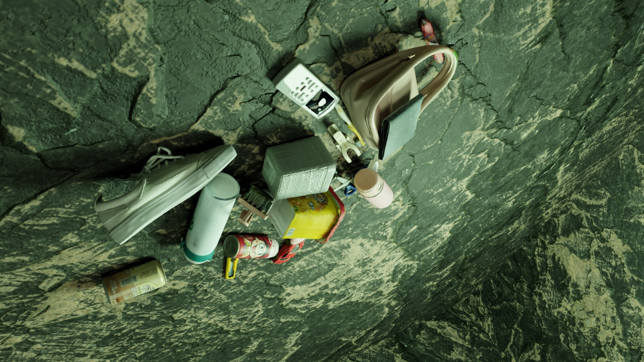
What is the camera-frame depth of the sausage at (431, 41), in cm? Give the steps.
Edge pixels: (423, 18), (440, 64)
Actual size across the line of sight ≈ 9.3 cm
Size in the image = √((440 - 423)² + (64 - 18)²) = 49 px
Focal length ≈ 460 px
Depth = focal length · actual size / size in the image = 460 · 9.3 / 49 = 87.3 cm
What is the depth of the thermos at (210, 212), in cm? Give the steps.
Edge pixels: (227, 174), (190, 262)
Actual size across the line of sight ≈ 18.9 cm
Size in the image = √((227 - 190)² + (262 - 174)²) = 95 px
Depth = focal length · actual size / size in the image = 460 · 18.9 / 95 = 91.5 cm
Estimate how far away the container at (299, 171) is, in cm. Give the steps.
Edge pixels: (263, 177), (334, 160)
Actual size across the line of sight ≈ 14.2 cm
Size in the image = √((334 - 263)² + (177 - 160)²) = 73 px
Depth = focal length · actual size / size in the image = 460 · 14.2 / 73 = 89.5 cm
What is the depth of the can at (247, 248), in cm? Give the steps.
Edge pixels: (223, 246), (279, 246)
Actual size across the line of sight ≈ 13.1 cm
Size in the image = 279 - 223 = 56 px
Depth = focal length · actual size / size in the image = 460 · 13.1 / 56 = 107.6 cm
